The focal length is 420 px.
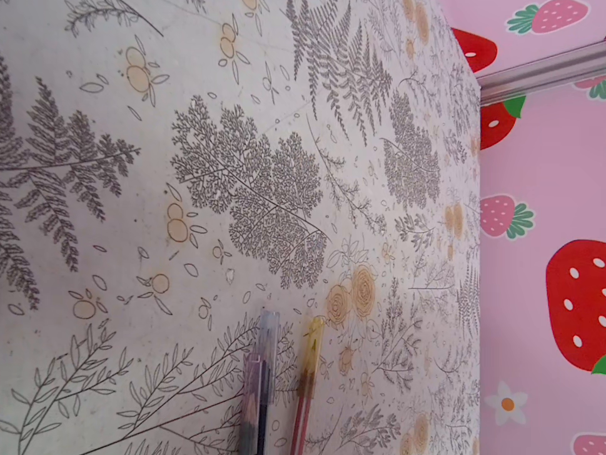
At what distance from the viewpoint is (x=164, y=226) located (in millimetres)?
180

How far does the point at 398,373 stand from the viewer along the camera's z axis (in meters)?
0.361

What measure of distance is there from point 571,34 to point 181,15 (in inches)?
24.14

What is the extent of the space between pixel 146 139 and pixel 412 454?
1.144ft

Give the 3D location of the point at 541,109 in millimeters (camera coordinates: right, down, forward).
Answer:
(370, -167, 673)

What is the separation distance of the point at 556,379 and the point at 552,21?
1.512 feet

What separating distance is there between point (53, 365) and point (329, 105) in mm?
226

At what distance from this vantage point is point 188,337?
18.3 centimetres

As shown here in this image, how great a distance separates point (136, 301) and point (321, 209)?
0.145m

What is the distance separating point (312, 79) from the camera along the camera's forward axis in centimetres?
28.5

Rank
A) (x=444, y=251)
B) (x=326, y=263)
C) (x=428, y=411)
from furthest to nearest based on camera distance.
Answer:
(x=444, y=251) → (x=428, y=411) → (x=326, y=263)

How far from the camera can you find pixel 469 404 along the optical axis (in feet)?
1.774

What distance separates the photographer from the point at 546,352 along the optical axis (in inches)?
23.57

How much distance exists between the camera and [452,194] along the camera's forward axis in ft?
1.719

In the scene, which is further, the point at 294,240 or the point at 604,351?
the point at 604,351

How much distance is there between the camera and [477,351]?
58.5 centimetres

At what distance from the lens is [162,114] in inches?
7.32

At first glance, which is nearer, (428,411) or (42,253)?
(42,253)

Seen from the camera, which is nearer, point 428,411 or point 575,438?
point 428,411

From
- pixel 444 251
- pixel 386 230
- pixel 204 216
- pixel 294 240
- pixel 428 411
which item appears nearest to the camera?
pixel 204 216

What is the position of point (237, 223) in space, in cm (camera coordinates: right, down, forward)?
(-3.4, -0.1, 21.6)

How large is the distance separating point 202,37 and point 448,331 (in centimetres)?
40.0

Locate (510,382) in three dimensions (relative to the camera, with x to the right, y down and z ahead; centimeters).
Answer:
(31.5, 22.2, 61.7)
